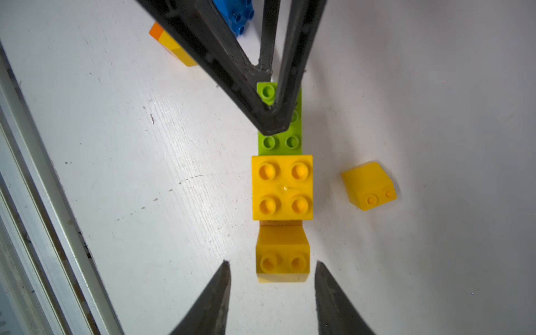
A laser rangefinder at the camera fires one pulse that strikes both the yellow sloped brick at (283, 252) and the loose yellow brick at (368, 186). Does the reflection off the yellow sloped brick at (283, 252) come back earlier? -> Yes
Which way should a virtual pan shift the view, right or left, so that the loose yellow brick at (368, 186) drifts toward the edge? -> Left
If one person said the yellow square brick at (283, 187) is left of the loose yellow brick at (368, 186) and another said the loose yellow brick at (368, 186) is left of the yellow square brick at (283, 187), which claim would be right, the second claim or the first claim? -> The first claim
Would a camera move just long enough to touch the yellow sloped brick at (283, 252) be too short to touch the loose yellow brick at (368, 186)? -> Yes
